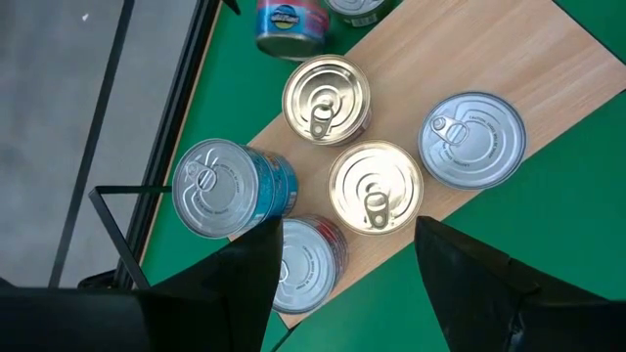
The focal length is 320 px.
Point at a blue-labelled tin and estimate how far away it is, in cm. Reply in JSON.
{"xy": [291, 20], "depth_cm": 32.1}
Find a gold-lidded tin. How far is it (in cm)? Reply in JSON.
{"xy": [375, 180], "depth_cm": 28.4}
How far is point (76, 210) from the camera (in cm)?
160.6
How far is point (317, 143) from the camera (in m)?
0.30
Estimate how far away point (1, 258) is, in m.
1.78
